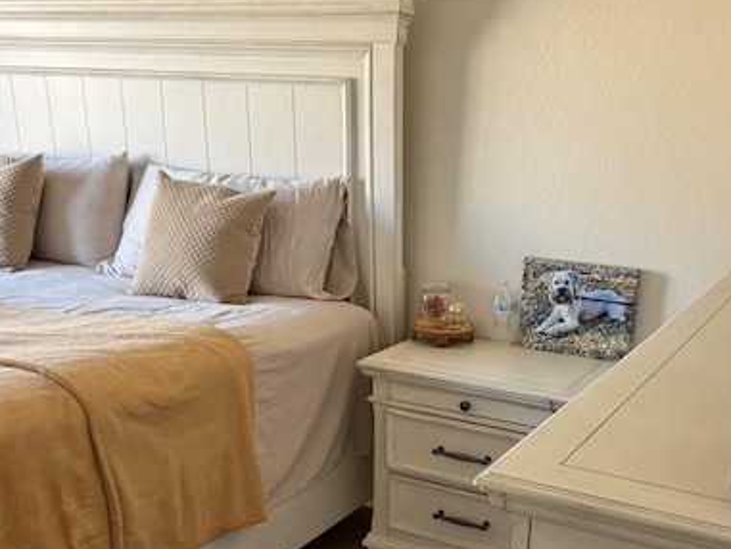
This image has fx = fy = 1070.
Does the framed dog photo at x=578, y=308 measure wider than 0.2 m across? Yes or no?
yes
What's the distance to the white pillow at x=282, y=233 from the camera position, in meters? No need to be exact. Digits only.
2.9
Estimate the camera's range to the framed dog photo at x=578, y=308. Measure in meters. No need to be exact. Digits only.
2.8
